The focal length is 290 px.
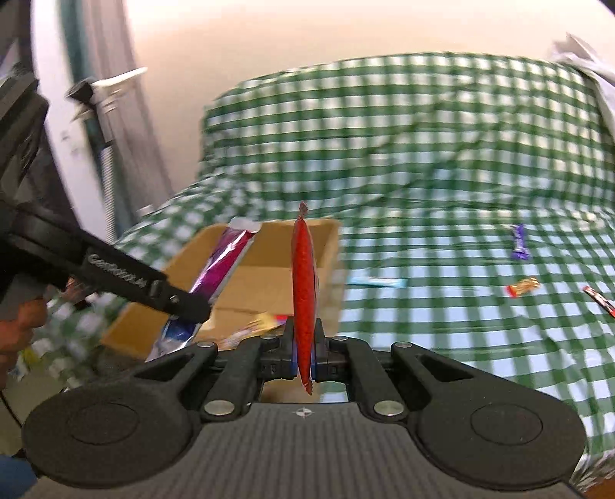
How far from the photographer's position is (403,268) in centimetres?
54.3

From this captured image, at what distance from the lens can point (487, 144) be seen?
1.873 feet

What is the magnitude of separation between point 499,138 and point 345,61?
44.9 centimetres

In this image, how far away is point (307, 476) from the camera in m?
0.038

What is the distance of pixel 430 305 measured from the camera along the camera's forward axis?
444 mm

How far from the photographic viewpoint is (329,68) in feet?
2.113

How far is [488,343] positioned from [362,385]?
15.32 inches

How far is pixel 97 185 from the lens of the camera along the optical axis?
973 millimetres

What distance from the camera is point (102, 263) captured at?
6.30 inches

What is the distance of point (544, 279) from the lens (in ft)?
1.318

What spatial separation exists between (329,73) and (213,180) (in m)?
0.437

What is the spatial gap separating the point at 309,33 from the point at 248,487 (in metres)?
0.978

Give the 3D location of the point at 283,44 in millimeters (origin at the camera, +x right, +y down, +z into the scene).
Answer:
(-69, -676, 729)

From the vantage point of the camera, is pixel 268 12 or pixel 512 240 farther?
pixel 268 12

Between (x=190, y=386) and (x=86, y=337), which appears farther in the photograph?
(x=86, y=337)

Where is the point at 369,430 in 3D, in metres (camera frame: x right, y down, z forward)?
(0.013, 0.035, 0.049)

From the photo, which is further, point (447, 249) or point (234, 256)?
point (447, 249)

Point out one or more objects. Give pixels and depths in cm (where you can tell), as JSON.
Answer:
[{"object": "red snack packet", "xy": [304, 276]}, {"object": "box", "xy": [254, 276], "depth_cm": 57.1}, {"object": "blue packet", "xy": [379, 283], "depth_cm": 52.2}]
